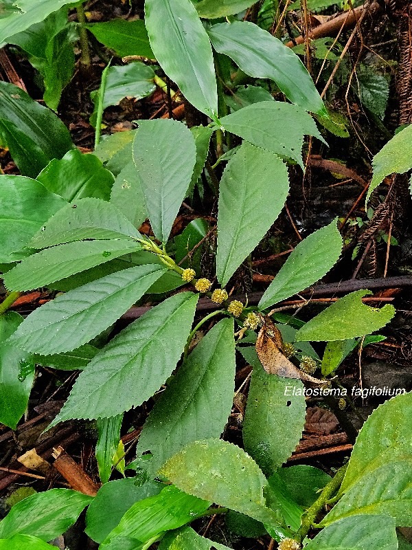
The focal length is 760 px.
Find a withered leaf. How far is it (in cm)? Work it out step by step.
Position in the image: (277, 355)
Endpoints: (259, 331), (314, 383)
Apparent size = sqrt((314 - 259)^2 + (383 - 331)^2) = 76 px
Physical size ≈ 4.5 cm
Distance from the camera = focal length * physical size / apparent size = 760 * 4.5 / 76 = 45.0 cm
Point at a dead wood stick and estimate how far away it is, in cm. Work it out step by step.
Position in the image: (321, 452)
Endpoints: (288, 459), (352, 446)
Apparent size = sqrt((352 - 288)^2 + (459 - 446)^2) = 65 px
Physical size ≈ 5.2 cm
Distance from the camera = focal length * physical size / apparent size = 760 * 5.2 / 65 = 60.8 cm
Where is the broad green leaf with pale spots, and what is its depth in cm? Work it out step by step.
Position in the image: (84, 311)
Endpoints: (18, 346), (166, 269)
Apparent size = sqrt((166 - 18)^2 + (346 - 269)^2) = 167 px
Physical size ≈ 10.4 cm
Distance from the camera = focal length * physical size / apparent size = 760 * 10.4 / 167 = 47.3 cm
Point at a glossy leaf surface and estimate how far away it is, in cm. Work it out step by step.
Position in the image: (133, 362)
Endpoints: (52, 424), (196, 300)
Apparent size = sqrt((196 - 52)^2 + (424 - 300)^2) = 190 px
Physical size ≈ 11.4 cm
Distance from the camera = focal length * physical size / apparent size = 760 * 11.4 / 190 = 45.6 cm
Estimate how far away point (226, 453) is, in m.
0.442
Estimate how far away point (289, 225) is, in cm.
77.8
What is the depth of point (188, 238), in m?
0.667
